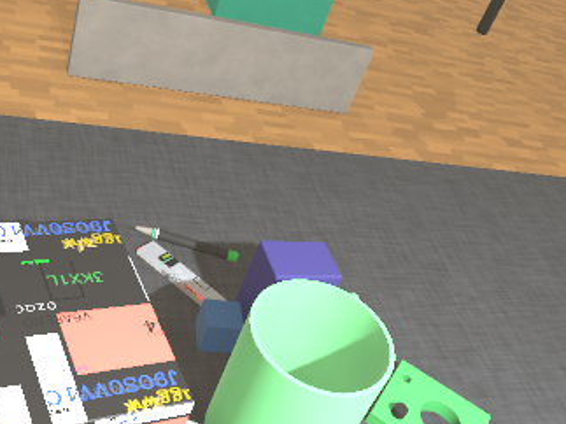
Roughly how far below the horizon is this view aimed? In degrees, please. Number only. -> 36
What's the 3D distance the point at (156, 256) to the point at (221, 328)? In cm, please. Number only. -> 9.5
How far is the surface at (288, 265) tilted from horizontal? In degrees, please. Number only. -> 0
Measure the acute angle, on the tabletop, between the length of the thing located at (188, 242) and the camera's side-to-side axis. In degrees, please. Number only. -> 4
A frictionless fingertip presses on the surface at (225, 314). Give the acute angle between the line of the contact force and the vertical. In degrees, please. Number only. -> 0
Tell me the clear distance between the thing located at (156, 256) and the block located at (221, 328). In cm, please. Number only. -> 0.7
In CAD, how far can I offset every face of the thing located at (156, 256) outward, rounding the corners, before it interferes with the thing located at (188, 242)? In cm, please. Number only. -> 0.5
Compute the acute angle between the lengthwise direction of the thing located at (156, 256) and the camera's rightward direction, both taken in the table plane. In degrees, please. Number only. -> 37
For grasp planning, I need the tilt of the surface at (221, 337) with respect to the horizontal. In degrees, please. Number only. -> 89
